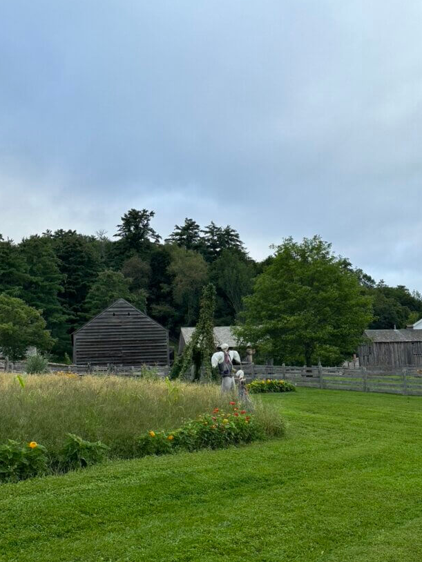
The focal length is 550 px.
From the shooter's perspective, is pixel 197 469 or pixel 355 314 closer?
pixel 197 469

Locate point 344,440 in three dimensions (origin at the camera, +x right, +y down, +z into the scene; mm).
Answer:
(2358, 2817, 9651)

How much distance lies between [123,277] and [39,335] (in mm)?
28540

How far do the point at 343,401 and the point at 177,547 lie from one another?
13.8 m

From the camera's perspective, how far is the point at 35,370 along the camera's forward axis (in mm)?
25224

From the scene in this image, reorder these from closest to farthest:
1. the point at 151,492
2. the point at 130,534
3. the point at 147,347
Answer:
1. the point at 130,534
2. the point at 151,492
3. the point at 147,347

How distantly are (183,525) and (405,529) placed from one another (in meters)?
2.25

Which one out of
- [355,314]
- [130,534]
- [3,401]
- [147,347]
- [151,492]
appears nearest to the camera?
[130,534]

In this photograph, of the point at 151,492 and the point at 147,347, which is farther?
the point at 147,347

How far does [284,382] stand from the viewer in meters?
23.9

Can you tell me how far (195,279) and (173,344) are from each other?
9.22 m

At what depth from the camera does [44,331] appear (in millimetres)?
44357

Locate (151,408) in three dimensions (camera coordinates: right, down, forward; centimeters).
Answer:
(-104, 222, 951)

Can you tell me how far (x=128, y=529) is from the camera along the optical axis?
17.4 ft

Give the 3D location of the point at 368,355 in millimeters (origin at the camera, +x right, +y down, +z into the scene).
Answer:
(12766, 6080, 44234)

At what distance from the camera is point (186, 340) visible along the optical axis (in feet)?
168

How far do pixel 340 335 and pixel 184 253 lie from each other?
48518 millimetres

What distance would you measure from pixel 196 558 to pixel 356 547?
1514mm

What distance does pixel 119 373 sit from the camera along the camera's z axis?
29993 millimetres

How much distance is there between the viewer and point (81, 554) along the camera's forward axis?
478 centimetres

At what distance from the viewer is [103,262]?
7867 cm

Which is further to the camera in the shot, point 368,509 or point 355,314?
point 355,314

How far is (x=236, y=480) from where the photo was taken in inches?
269
